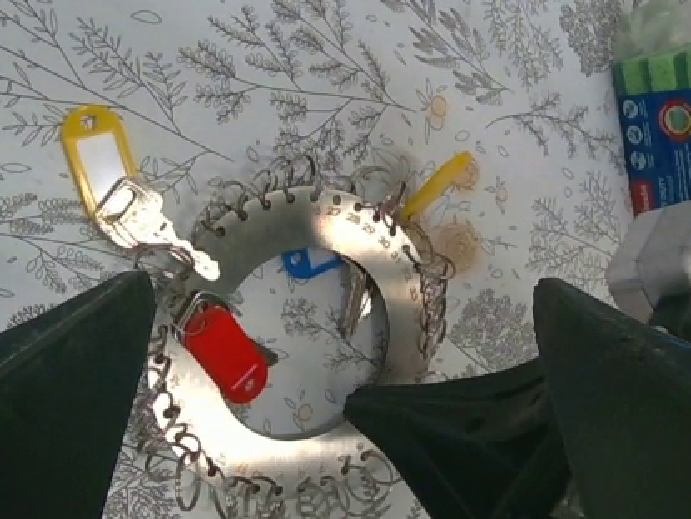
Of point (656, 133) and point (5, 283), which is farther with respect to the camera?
point (656, 133)

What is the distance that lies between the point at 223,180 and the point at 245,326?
6.3 centimetres

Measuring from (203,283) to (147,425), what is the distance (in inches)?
2.36

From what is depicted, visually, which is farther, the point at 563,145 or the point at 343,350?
the point at 563,145

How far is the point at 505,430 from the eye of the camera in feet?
0.72

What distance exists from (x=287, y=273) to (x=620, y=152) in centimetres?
24.7

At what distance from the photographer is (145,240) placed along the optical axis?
254 mm

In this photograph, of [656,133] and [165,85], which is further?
[656,133]

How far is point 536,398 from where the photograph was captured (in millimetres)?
216

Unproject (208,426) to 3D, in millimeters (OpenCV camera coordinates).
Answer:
(-56, 69, 275)

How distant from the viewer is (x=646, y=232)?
180 millimetres

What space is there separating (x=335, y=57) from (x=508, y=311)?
0.17 metres

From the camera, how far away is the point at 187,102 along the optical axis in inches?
10.28

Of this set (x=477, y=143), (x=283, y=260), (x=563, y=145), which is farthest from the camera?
(x=563, y=145)

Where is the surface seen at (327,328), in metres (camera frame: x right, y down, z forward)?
(-0.008, 0.032, 0.306)

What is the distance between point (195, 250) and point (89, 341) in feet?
0.49

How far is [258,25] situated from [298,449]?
18.9cm

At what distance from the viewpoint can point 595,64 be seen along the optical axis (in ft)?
1.29

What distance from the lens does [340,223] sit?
0.30 metres

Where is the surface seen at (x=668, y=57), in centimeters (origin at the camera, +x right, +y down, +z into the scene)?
(18.8, -11.7, 36.9)

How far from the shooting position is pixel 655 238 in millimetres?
175

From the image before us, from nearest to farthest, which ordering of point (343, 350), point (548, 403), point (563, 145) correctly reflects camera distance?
point (548, 403) → point (343, 350) → point (563, 145)

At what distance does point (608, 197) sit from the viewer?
0.41 meters
